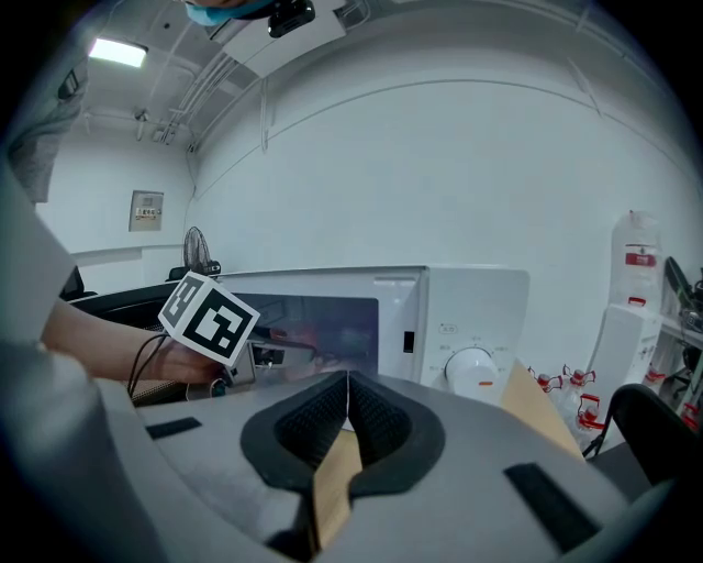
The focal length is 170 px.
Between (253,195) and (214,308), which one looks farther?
(253,195)

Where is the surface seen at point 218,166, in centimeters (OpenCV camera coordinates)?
(-151.3, -134.4, 134.0)

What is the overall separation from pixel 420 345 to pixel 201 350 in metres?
0.192

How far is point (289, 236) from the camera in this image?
1.046m

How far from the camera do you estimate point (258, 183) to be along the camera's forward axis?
3.624 ft

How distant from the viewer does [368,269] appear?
0.515 ft

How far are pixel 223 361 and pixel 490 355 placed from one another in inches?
9.06

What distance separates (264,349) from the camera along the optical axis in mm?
185

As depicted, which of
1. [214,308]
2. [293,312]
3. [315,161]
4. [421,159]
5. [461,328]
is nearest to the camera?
[461,328]

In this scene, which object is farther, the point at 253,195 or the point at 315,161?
the point at 253,195

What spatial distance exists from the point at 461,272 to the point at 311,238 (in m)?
0.975

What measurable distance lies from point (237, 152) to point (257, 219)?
879mm

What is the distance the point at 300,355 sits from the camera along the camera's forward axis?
0.220m

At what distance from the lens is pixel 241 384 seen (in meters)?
0.149

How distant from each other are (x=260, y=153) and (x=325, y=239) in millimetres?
1027

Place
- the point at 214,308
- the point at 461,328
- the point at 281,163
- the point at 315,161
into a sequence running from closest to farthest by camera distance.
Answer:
the point at 461,328 → the point at 214,308 → the point at 315,161 → the point at 281,163

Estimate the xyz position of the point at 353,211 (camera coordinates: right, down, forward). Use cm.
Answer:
(1.0, -39.8, 85.9)

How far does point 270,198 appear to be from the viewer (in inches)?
42.15

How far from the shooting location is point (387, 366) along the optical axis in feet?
0.543

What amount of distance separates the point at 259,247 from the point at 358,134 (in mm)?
1036

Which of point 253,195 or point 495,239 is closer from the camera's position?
point 495,239

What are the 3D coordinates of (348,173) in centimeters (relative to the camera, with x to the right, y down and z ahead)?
(-1.5, -63.1, 83.4)

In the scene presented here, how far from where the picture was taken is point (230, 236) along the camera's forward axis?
132.9cm
